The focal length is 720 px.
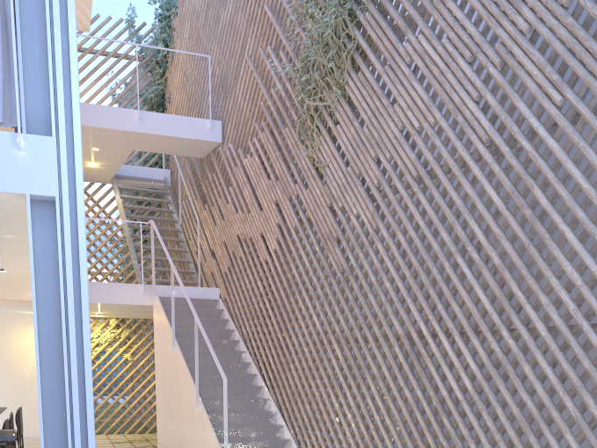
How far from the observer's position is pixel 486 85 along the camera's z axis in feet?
11.3

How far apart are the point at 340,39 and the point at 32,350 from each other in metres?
4.68

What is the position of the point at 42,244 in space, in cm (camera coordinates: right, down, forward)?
(-78, 7, 237)

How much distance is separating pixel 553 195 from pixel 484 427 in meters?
0.98

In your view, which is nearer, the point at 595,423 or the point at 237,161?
the point at 595,423

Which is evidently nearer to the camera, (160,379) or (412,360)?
(412,360)

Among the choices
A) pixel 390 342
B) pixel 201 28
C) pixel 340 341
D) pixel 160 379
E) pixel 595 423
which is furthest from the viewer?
pixel 201 28

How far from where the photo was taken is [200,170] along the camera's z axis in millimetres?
7095

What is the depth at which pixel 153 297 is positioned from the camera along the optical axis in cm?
606

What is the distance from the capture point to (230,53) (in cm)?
657

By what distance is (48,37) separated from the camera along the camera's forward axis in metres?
2.42

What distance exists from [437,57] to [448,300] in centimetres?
109

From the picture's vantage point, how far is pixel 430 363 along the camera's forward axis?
3.43 metres

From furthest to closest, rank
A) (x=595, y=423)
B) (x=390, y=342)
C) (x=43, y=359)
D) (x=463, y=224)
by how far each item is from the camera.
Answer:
(x=390, y=342), (x=463, y=224), (x=595, y=423), (x=43, y=359)

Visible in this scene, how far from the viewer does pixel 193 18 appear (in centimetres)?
761

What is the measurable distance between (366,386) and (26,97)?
2.28 metres

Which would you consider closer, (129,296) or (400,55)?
(400,55)

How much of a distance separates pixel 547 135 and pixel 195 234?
181 inches

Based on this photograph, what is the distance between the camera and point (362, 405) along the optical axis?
398 cm

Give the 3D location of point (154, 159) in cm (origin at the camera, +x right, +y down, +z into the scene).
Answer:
(-149, -59, 836)

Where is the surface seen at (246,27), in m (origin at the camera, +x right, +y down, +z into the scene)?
(-0.37, -1.36, 6.31)

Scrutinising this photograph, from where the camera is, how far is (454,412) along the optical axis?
3198 mm

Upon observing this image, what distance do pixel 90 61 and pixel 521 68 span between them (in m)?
6.04
